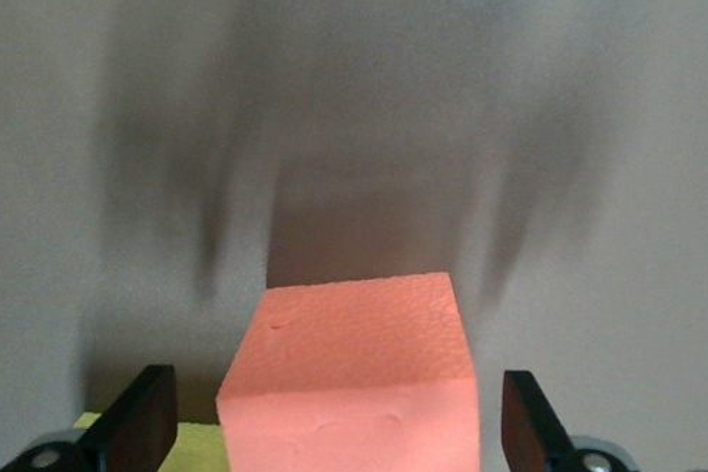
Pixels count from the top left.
The orange block near (350, 398) within 100 millimeters of the fingers' ends?
1. No
2. Yes
Answer:
2. Yes
